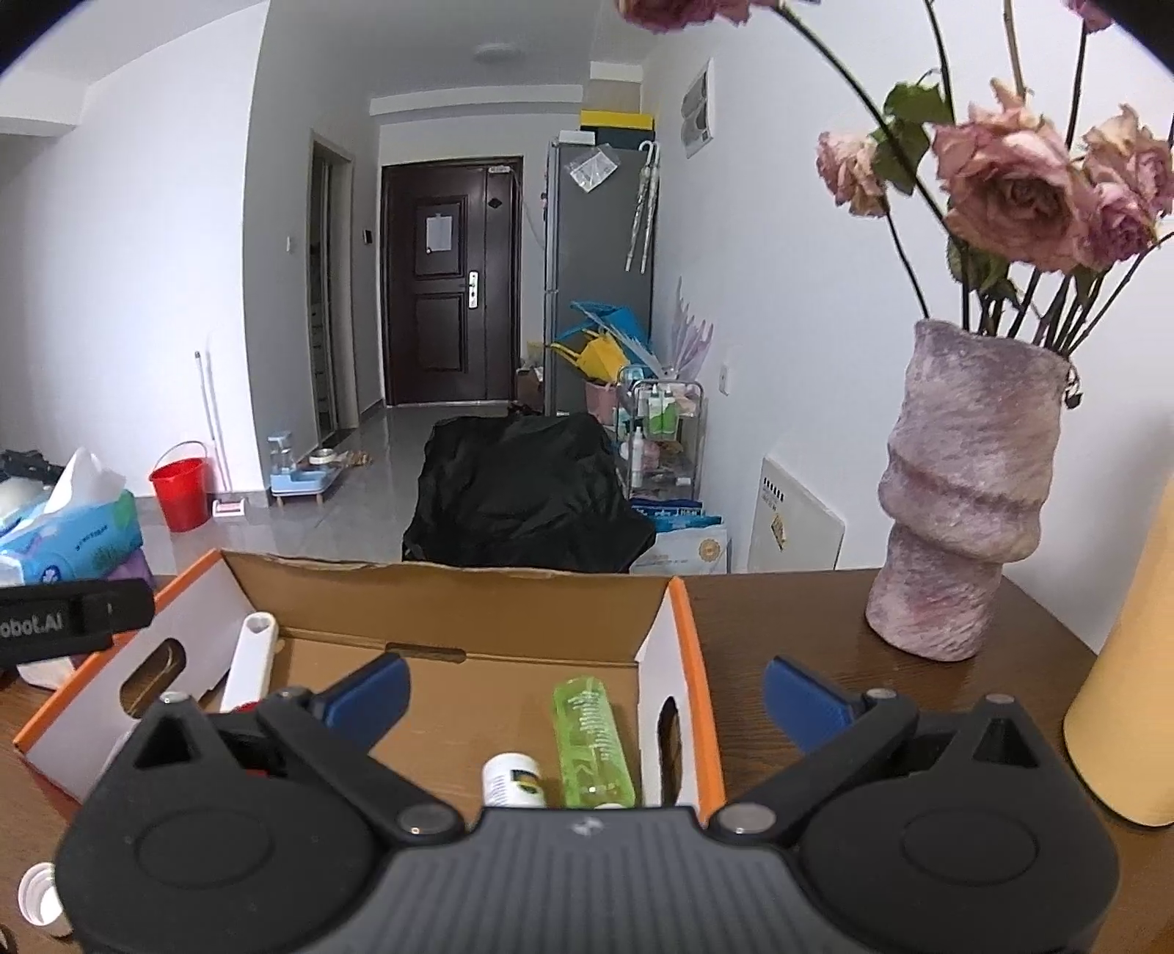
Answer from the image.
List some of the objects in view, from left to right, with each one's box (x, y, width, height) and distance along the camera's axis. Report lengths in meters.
- cardboard box: [15, 551, 710, 271]; 0.361 m
- red bucket: [149, 441, 62, 92]; 2.133 m
- white plastic handle: [220, 612, 59, 101]; 0.296 m
- white bottle cap: [482, 753, 64, 55]; 0.233 m
- gray refrigerator: [544, 144, 108, 271]; 2.552 m
- green bottle: [553, 677, 82, 132]; 0.243 m
- dried pink rose: [816, 132, 70, 85]; 0.284 m
- textured stone vase: [866, 321, 204, 340]; 0.293 m

